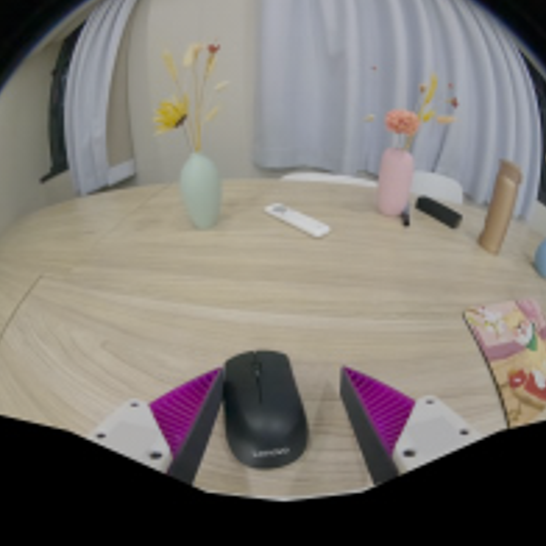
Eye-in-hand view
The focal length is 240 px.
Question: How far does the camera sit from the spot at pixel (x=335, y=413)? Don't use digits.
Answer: One hundred seventy-two millimetres

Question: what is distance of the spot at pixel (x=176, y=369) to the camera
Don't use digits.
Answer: Two hundred seven millimetres

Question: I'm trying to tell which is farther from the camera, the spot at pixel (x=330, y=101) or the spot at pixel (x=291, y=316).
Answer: The spot at pixel (x=330, y=101)

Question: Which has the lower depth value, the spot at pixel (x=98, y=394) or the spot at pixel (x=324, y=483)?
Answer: The spot at pixel (x=324, y=483)

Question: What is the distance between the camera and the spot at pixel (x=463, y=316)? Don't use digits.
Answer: Two hundred forty-three millimetres

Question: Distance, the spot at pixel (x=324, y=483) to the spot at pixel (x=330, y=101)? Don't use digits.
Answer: One thousand ninety-eight millimetres

